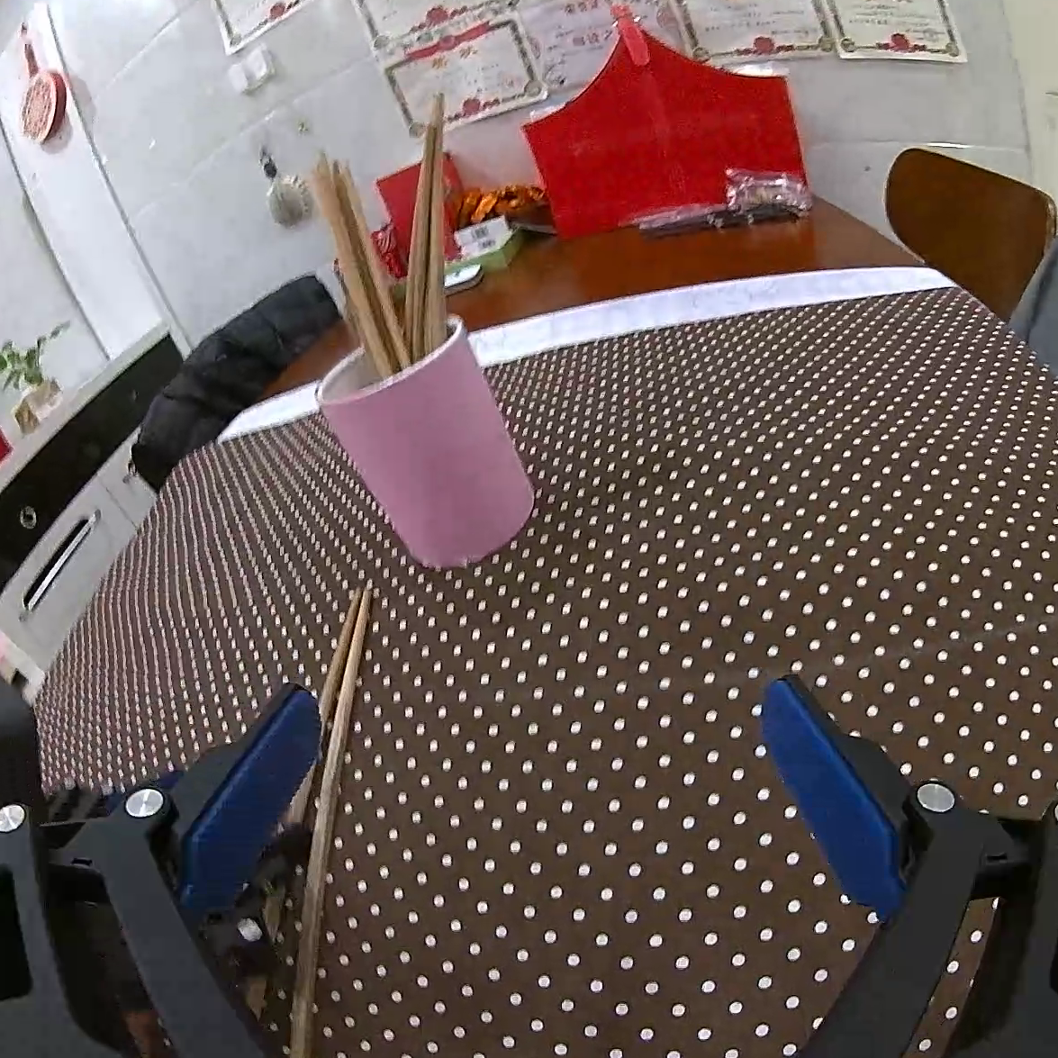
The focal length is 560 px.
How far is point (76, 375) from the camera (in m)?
1.135
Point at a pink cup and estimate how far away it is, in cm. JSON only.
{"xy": [426, 437], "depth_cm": 24.6}
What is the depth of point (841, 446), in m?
0.261
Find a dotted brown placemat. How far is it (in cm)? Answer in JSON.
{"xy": [585, 912], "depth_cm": 14.7}
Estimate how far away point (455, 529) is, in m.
0.279
